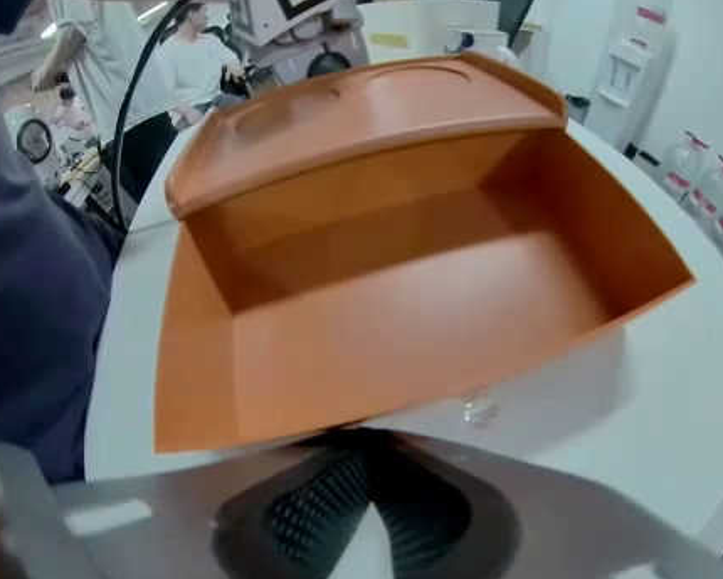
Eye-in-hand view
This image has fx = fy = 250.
depth at the spot at pixel (505, 286)	13 cm.
depth at the spot at pixel (273, 105)	17 cm.
depth at the spot at pixel (453, 431)	11 cm.
